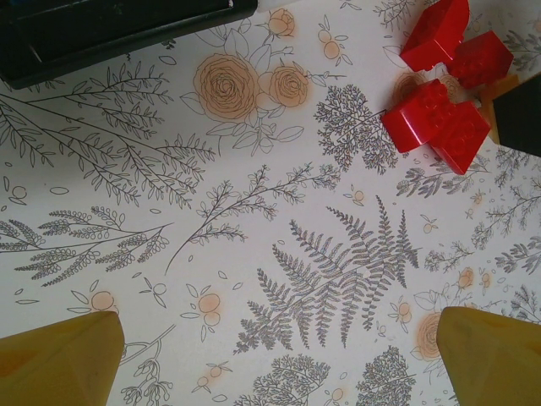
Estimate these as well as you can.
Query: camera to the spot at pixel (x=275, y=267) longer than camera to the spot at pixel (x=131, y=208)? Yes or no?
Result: Yes.
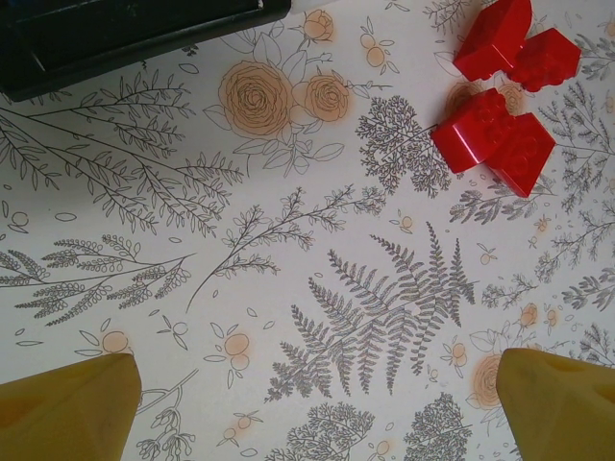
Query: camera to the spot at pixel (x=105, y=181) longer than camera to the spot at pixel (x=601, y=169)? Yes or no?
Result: No.
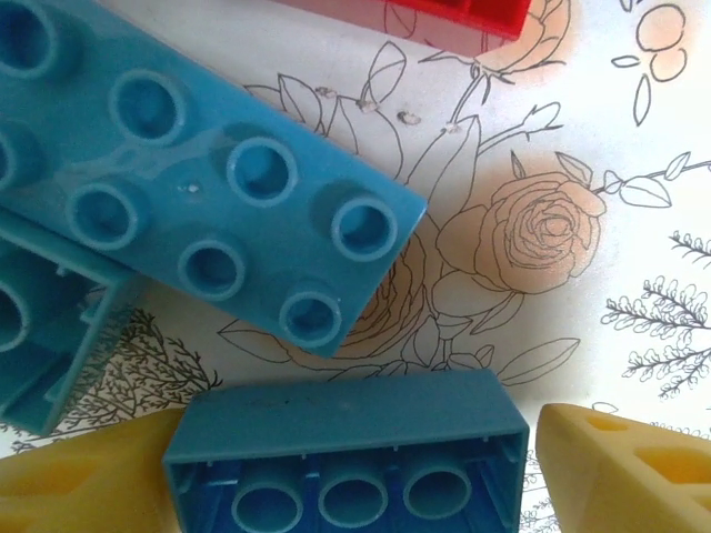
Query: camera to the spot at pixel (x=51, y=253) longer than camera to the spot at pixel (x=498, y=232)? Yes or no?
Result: No.
